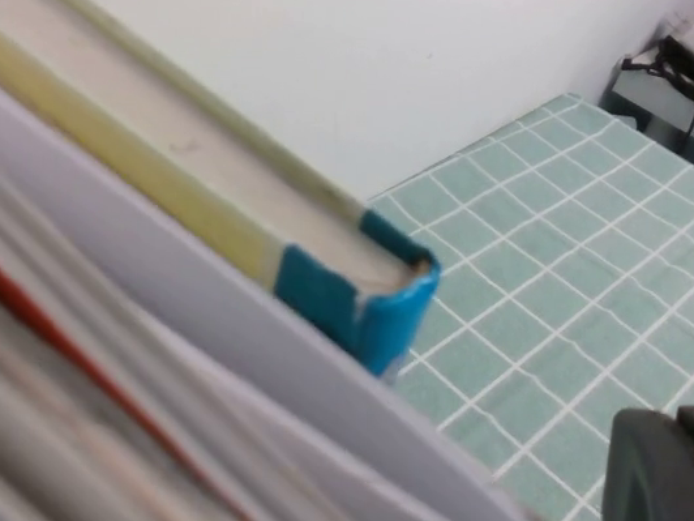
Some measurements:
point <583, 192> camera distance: 62.2cm
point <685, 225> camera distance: 62.0cm
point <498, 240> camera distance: 55.0cm
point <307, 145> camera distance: 46.2cm
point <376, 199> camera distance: 55.2cm
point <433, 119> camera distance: 55.7cm
